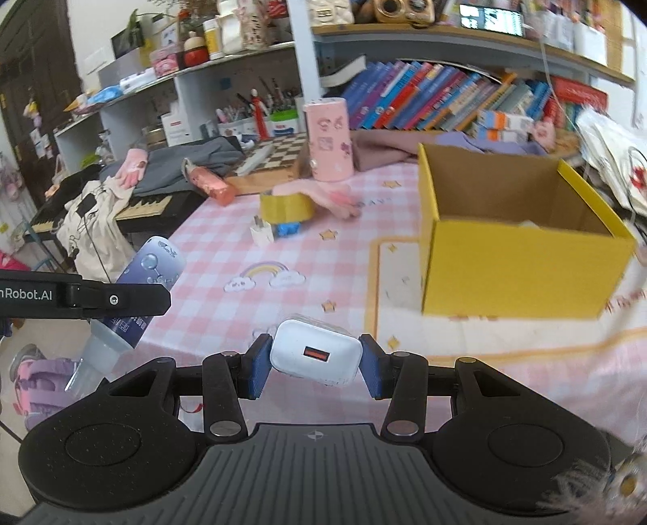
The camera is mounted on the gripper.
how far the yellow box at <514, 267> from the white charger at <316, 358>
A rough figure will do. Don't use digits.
twenty-one centimetres
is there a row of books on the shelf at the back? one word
Yes
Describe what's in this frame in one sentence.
A black gripper holds a small white charger over a cluttered table with a pink checkered cloth, an open box, and shelves of books and other items behind it.
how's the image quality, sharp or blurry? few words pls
Mostly sharp and well lit
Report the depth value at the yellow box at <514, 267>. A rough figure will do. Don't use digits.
twenty-three centimetres
